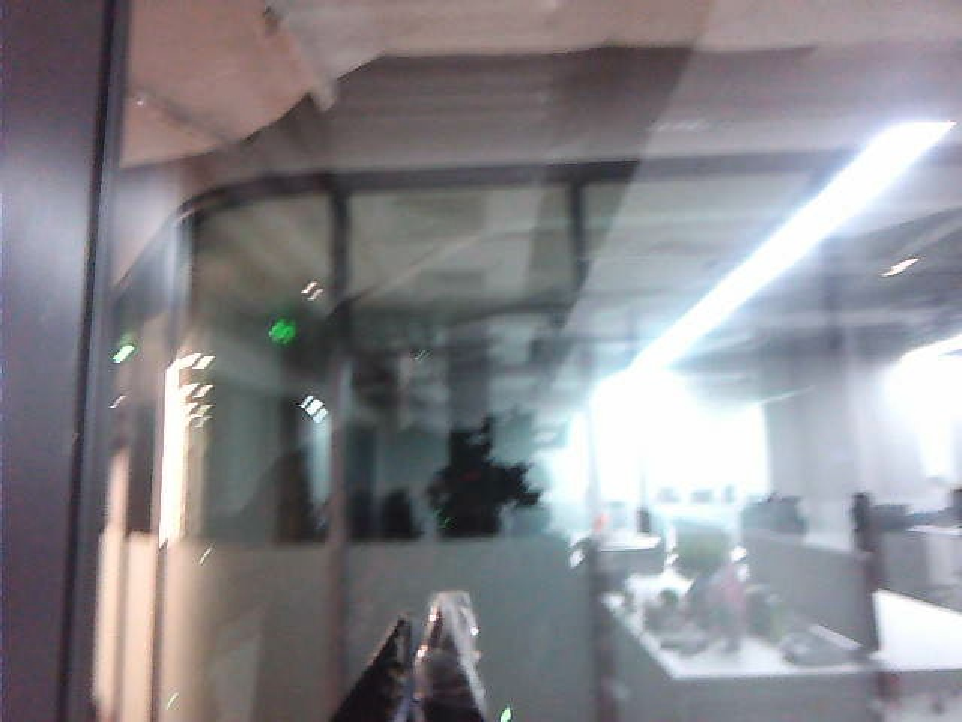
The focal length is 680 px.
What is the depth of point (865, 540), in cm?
243.0
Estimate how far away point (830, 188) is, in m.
2.40
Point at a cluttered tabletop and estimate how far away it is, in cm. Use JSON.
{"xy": [722, 632], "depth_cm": 242.2}
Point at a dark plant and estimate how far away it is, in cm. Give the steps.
Location: (477, 485)
Edges: (450, 455), (502, 525)
Size in the image = sqrt((502 - 450)^2 + (525 - 455)^2) = 87 px
Real size ≈ 33.5 cm
Depth = focal length * real size / size in the image = 680 * 33.5 / 87 = 261.8 cm
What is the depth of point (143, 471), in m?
2.90
